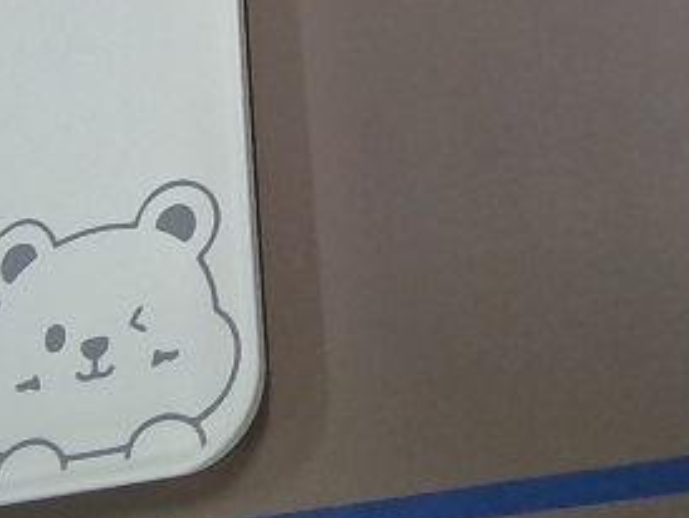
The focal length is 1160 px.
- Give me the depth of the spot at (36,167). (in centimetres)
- approx. 46 cm
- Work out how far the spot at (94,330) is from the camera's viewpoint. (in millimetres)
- approx. 429 mm
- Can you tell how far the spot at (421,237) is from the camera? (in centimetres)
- approx. 39 cm
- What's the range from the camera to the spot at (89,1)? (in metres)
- approx. 0.48 m
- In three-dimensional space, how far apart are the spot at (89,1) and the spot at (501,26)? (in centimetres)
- approx. 18 cm
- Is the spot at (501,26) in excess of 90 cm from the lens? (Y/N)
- N
